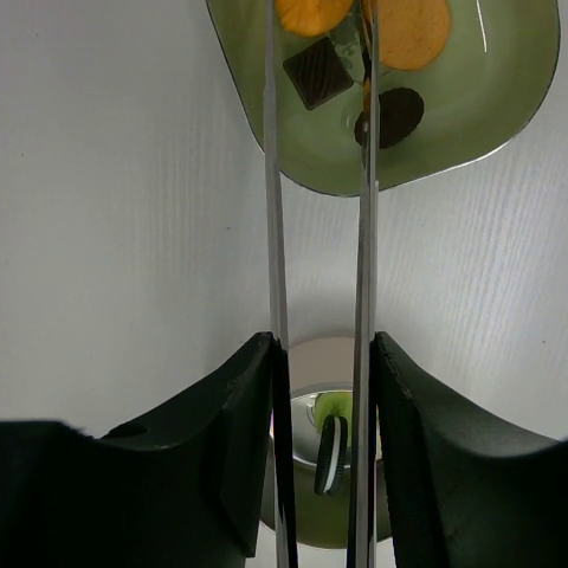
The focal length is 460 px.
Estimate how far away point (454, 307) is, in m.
0.285
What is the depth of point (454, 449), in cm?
6.3
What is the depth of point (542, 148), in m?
0.250
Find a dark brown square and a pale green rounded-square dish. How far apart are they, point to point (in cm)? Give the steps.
Dark brown square: pixel (317, 72), depth ~ 22.6 cm
Pale green rounded-square dish: pixel (489, 95), depth ~ 22.8 cm
Difference across the image ~ 8.6 cm
Depth difference = 22.8 - 22.6 = 0.2 cm
Total distance = sqrt(difference across the image**2 + depth difference**2) = sqrt(8.6**2 + 0.2**2) = 8.6 cm
